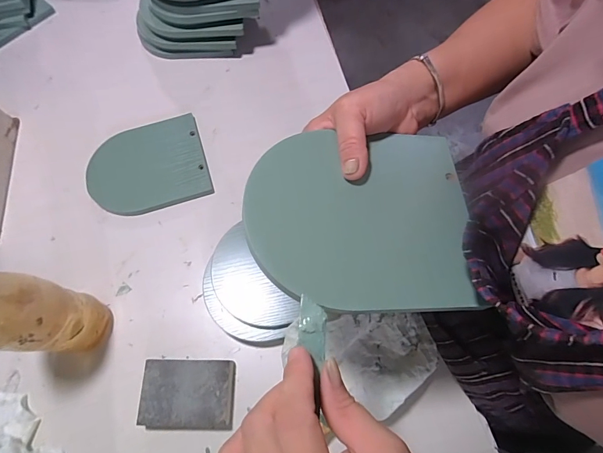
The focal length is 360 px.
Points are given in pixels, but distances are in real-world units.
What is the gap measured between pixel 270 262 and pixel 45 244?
0.429 metres

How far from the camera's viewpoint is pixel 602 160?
8.35 inches

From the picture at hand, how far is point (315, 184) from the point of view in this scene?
0.263 m

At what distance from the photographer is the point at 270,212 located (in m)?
0.248

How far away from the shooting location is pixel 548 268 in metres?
0.236

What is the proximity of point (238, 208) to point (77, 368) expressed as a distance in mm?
281

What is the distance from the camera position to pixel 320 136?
0.279 meters

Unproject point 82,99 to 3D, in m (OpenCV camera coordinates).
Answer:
(-0.374, -0.217, 0.617)

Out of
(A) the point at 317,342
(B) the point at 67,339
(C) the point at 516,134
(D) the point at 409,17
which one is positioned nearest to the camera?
(A) the point at 317,342

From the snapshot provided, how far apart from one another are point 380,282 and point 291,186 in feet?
0.297

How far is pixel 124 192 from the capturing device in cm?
52.5

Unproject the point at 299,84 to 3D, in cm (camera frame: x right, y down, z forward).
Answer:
(-0.4, -23.9, 60.9)

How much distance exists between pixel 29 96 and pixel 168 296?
0.436 m

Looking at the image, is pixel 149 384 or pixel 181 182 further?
pixel 181 182

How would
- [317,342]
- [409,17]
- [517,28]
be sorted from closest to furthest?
[317,342] < [517,28] < [409,17]

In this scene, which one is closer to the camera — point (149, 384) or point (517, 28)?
point (517, 28)

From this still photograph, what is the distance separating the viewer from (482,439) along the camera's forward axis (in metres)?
0.424

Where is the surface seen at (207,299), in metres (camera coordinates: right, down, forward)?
(-0.117, 0.091, 0.452)

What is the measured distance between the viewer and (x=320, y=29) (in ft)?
2.131

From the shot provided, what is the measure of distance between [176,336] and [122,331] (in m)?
0.070

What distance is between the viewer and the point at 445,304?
0.809 feet

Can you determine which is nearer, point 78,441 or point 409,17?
point 78,441

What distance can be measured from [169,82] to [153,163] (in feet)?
0.596
